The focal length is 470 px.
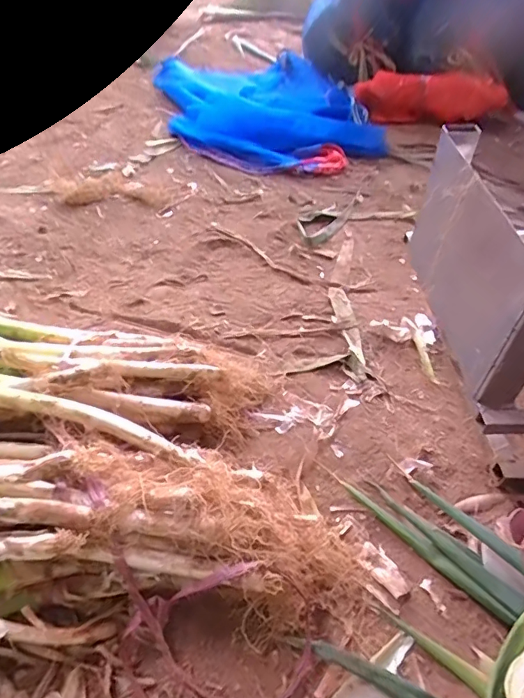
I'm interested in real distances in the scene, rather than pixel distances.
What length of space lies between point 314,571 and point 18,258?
0.72m

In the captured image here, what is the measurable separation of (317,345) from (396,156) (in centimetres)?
55.4

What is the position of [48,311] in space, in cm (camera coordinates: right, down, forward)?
(-35.1, -6.2, 77.6)

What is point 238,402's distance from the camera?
656 mm

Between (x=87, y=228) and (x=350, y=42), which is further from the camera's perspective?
(x=350, y=42)

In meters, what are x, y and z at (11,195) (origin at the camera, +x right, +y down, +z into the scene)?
(-0.518, -0.318, 0.977)

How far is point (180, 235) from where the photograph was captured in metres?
0.92

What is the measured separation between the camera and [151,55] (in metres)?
1.47

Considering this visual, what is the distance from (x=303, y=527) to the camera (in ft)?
1.70

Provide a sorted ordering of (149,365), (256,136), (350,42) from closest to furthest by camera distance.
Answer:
1. (149,365)
2. (256,136)
3. (350,42)

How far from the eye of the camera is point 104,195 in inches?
38.70

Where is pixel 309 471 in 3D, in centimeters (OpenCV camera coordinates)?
(6.1, 15.8, 60.5)

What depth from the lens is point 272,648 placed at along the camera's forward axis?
47.1cm

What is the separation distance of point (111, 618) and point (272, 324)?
0.46 m

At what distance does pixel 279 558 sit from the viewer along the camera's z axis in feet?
1.53

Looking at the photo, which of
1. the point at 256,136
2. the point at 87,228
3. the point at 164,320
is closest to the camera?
the point at 164,320

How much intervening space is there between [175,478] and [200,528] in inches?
2.46

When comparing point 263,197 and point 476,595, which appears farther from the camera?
point 263,197

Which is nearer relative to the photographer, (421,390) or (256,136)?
(421,390)

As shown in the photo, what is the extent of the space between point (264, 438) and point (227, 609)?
8.54 inches

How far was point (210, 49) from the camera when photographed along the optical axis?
150.2 cm

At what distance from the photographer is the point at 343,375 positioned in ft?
2.31

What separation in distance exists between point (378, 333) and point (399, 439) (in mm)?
185
